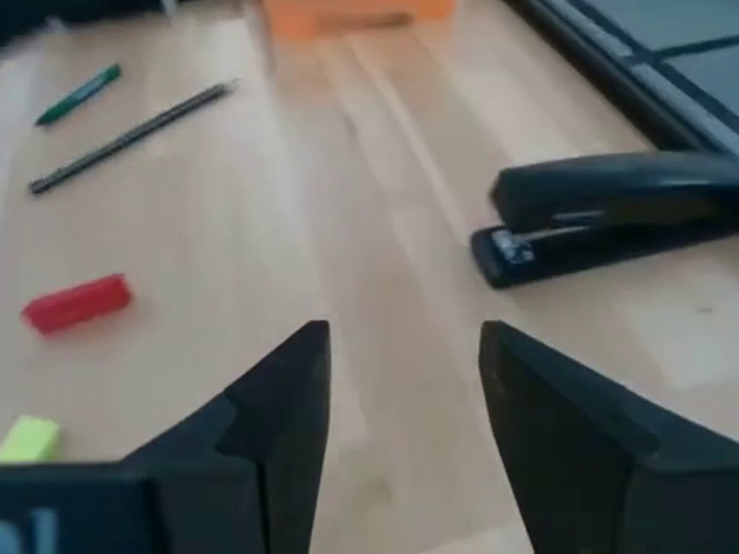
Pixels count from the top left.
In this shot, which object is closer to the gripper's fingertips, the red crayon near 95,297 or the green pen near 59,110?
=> the red crayon
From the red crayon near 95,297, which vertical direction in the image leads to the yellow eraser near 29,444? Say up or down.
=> down
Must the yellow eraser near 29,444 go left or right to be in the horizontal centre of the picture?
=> right
